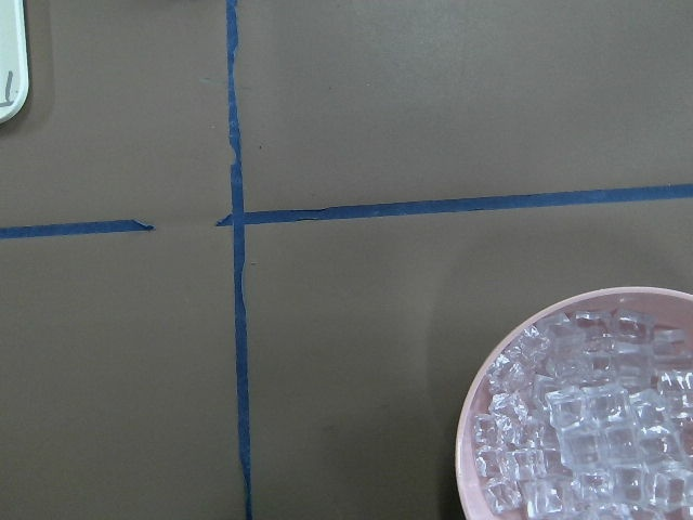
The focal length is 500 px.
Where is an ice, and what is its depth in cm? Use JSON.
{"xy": [501, 493], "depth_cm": 33.1}
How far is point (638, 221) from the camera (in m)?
0.374
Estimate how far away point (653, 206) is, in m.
0.372
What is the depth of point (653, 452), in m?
0.317
